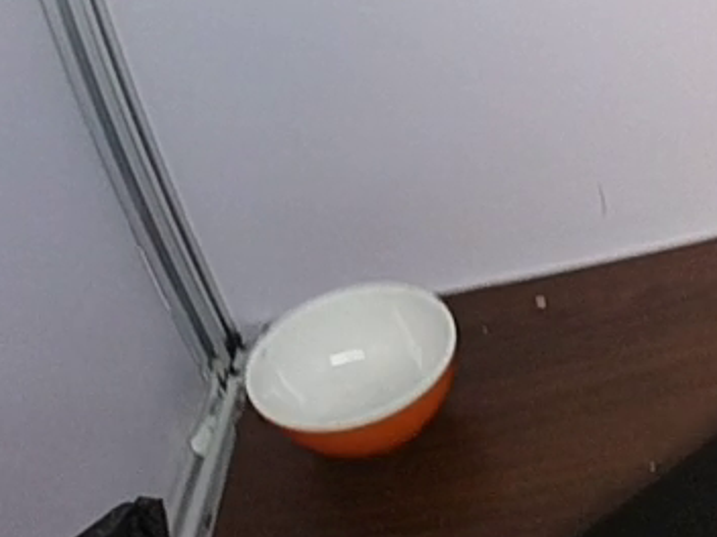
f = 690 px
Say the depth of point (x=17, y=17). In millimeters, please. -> 360 mm
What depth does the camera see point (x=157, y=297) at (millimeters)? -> 486 mm
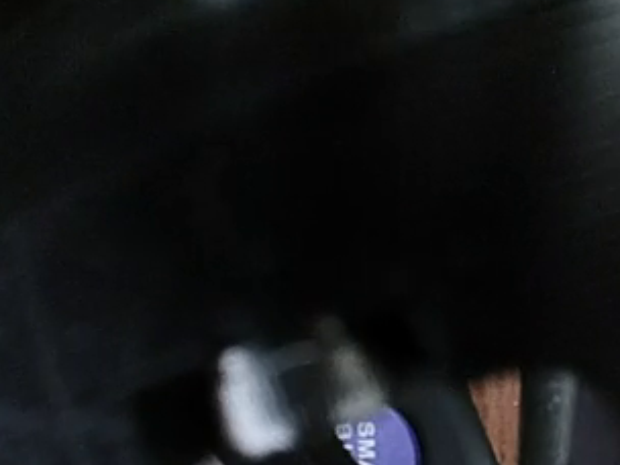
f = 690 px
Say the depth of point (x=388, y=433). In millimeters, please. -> 225 mm
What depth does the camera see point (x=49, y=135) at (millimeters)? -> 34 mm
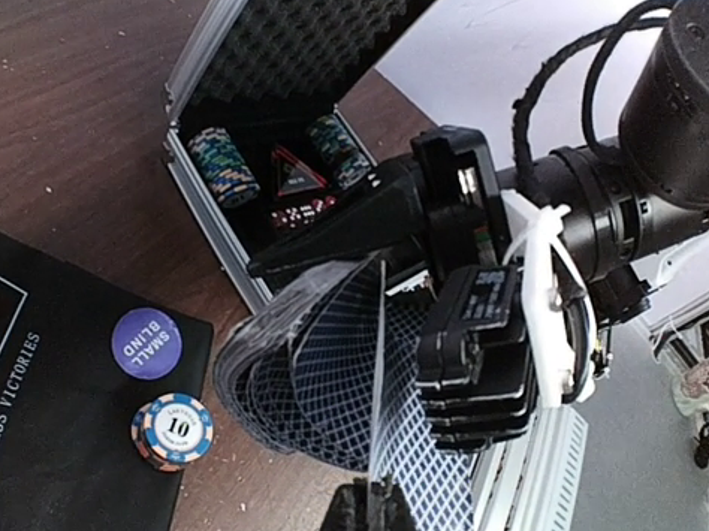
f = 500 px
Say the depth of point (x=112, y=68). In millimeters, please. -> 424 mm
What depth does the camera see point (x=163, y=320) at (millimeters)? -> 316 mm
